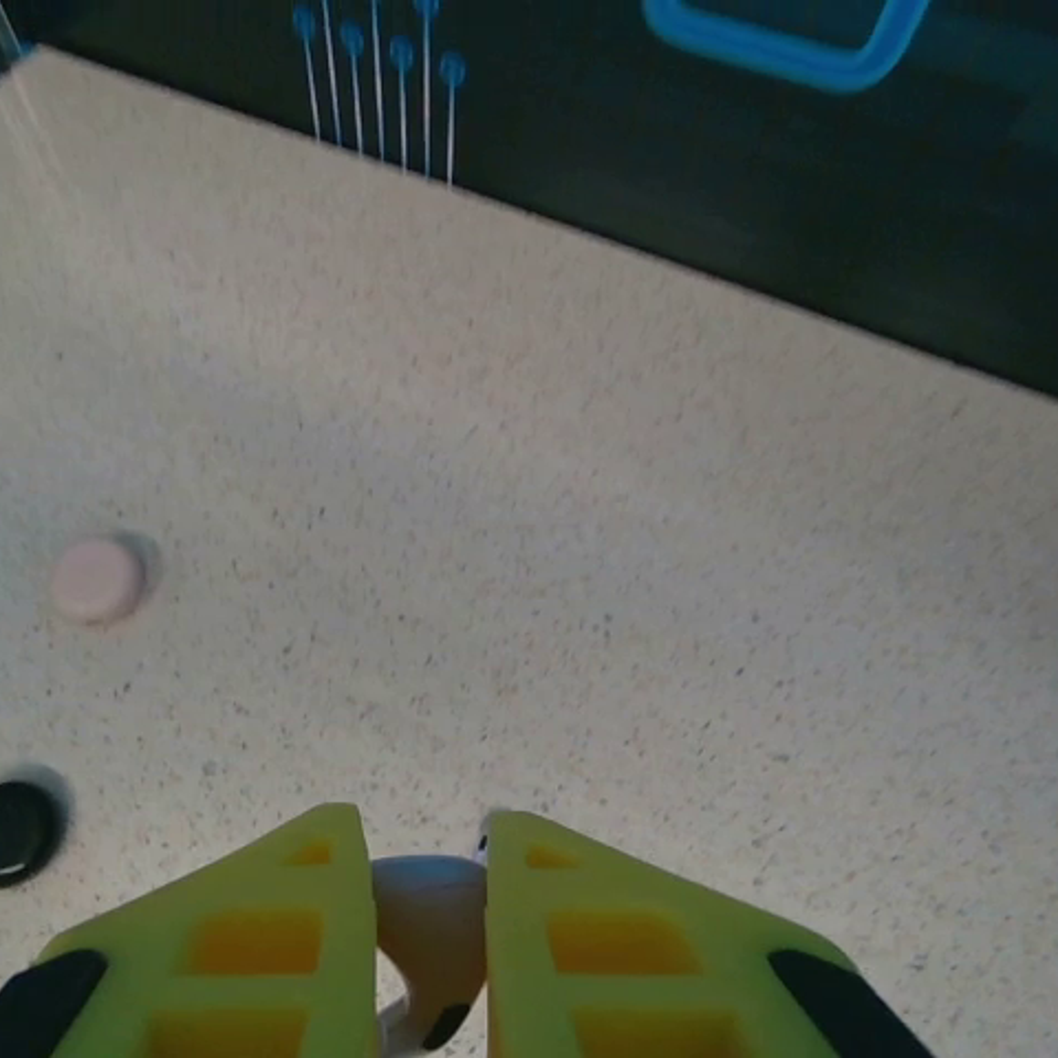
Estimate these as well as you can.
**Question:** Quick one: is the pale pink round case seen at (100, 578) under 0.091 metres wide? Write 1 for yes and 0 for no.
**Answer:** 1

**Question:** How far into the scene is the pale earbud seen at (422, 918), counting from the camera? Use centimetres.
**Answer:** It's 8.8 centimetres away.

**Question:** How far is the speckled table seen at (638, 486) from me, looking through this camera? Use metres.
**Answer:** It's 0.498 metres away.

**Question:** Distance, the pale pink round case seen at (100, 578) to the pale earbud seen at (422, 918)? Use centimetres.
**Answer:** About 40.9 centimetres.

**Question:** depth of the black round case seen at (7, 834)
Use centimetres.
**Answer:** Roughly 40.0 centimetres from the viewpoint.

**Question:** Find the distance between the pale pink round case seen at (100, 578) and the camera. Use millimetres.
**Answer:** Roughly 460 millimetres.

